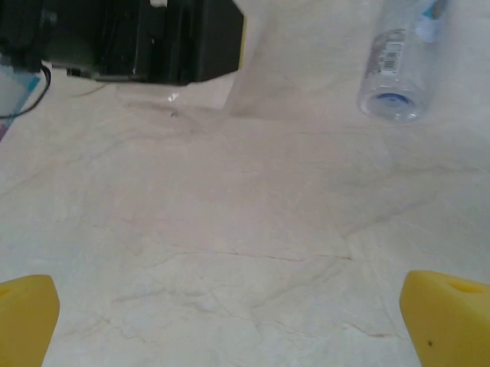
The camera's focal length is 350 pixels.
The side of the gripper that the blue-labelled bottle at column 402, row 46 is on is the right.
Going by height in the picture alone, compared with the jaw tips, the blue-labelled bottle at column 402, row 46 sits higher.
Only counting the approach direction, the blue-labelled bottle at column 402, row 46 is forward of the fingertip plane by 22.0 cm.
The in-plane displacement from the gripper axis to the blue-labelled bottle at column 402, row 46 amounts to 14.2 cm right and 3.4 cm up.
